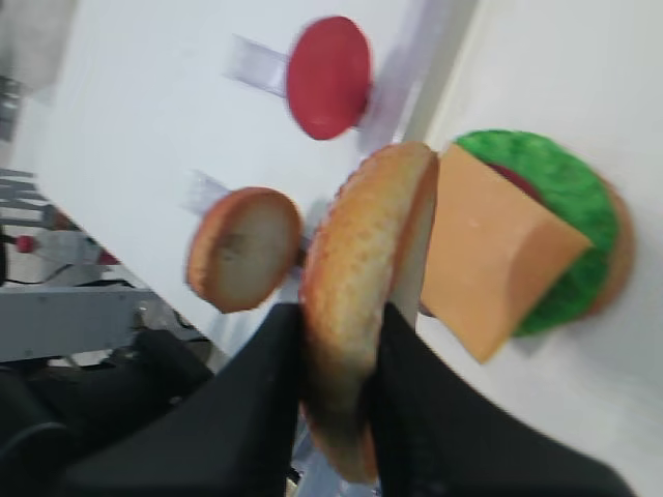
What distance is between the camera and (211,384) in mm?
83

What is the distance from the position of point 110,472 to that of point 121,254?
531 mm

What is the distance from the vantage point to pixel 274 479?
0.248 feet

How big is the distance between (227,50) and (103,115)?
19.9 cm

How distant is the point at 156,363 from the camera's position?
19.23 inches

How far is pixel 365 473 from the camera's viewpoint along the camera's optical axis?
0.115 meters

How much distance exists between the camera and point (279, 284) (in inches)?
15.60

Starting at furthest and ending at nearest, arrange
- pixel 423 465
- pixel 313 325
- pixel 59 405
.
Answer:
1. pixel 59 405
2. pixel 313 325
3. pixel 423 465

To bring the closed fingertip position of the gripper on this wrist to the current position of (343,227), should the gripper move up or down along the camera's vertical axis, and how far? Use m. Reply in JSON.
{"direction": "up", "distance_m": 0.026}

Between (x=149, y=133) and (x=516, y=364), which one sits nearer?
(x=516, y=364)

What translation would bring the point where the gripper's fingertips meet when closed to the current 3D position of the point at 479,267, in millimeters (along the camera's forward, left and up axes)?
(146, -77, 7)

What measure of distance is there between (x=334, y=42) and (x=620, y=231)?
200mm

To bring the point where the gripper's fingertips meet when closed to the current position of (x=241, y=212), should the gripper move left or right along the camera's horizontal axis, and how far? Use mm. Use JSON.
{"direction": "left", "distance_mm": 61}

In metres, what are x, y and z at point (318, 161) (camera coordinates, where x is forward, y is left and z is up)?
(0.403, 0.013, 0.057)

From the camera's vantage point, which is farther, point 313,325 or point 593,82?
point 593,82

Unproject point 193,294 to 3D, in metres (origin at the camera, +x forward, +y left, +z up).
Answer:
(0.483, 0.135, -0.059)

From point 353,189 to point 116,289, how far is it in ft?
3.611

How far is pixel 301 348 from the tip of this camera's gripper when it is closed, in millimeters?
16

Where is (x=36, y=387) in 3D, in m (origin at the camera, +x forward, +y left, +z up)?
(0.399, 0.233, -0.121)

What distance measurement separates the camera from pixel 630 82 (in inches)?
11.10

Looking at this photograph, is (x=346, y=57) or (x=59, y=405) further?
(x=59, y=405)

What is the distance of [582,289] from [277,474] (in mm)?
237

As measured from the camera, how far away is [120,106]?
0.555 m

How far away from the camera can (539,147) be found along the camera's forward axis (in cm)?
28.9

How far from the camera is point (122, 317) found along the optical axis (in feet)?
3.670

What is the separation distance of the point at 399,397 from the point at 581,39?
0.290 meters

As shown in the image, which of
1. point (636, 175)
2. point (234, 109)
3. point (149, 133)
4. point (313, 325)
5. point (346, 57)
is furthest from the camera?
point (149, 133)
